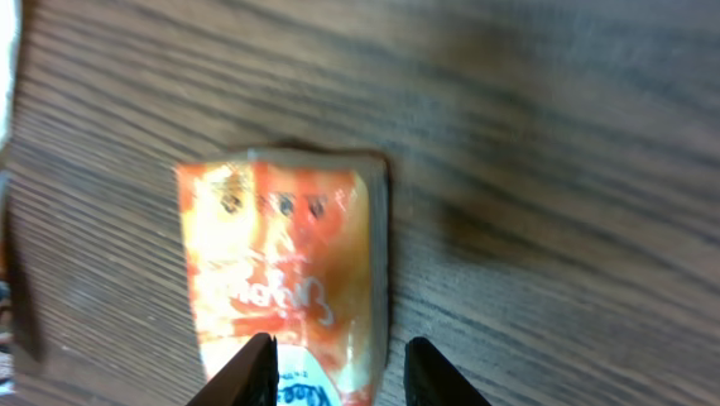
How much larger is the depth of the point at (507, 392) than that of the point at (557, 170)? A rough figure will do.
20 mm
Do you think the point at (158, 79) or the point at (644, 257) is closer to the camera?
A. the point at (158, 79)
B. the point at (644, 257)
B. the point at (644, 257)
When you look at this photo, can you tell me which of the two, the point at (212, 344) or the point at (671, 43), is positioned farther away from the camera that took it?
A. the point at (212, 344)
B. the point at (671, 43)
A. the point at (212, 344)
Please tell me the depth of the point at (387, 254) as seen from the camera.
A. 119 mm
B. 73 mm
A. 119 mm
